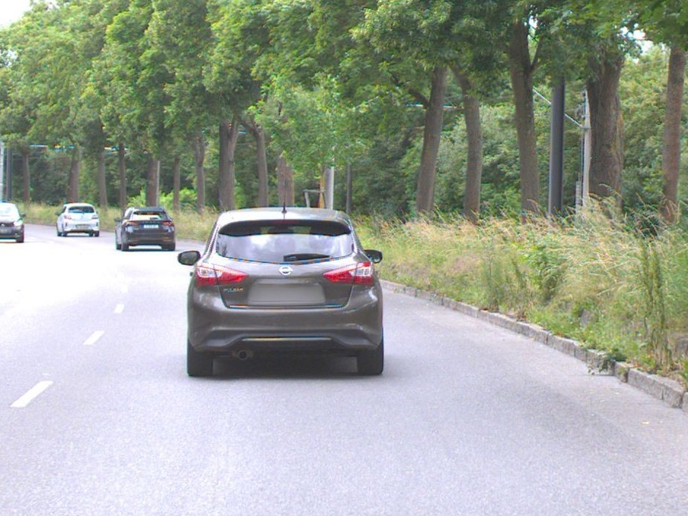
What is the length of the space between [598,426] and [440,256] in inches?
1214

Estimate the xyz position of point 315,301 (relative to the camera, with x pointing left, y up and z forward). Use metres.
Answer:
(0.24, -0.37, 21.60)

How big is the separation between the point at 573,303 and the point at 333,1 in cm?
2680

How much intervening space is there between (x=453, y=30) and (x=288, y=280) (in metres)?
16.8

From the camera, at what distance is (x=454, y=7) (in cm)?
3794

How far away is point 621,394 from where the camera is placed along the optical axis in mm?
20407

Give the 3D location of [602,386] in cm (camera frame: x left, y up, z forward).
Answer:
(-218, -108, 2133)

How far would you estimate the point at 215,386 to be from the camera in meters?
21.2

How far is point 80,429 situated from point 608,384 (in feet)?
20.0

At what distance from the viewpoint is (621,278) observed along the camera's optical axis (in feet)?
92.3

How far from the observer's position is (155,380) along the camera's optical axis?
21926 mm

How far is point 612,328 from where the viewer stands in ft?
83.7

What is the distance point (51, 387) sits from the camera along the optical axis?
21161 millimetres

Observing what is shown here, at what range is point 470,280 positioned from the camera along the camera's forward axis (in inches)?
1620

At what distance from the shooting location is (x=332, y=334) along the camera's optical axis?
21.5m

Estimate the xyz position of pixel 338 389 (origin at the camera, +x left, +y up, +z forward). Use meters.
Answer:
(0.05, -1.08, 20.99)
